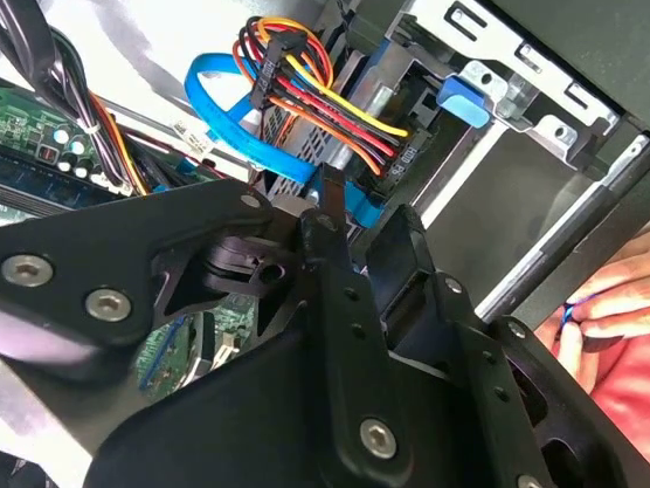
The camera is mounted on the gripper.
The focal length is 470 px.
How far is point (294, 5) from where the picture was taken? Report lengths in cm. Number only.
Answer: 26.2
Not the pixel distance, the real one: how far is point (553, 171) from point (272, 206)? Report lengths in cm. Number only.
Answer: 12.6
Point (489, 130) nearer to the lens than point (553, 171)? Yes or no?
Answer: Yes.
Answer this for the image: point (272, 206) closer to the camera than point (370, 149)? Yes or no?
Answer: Yes.
